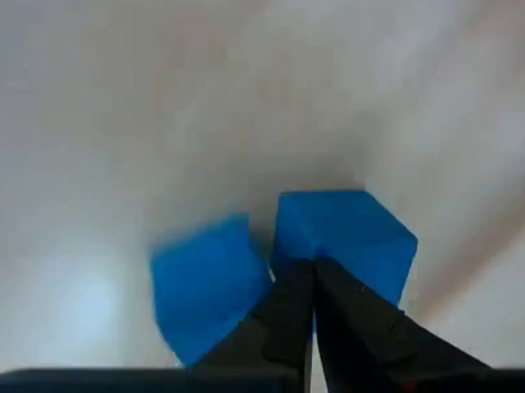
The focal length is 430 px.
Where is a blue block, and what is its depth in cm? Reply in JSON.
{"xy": [212, 280], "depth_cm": 11.6}
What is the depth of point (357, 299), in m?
0.081
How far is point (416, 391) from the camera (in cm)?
4.7
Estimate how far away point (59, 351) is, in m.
0.131
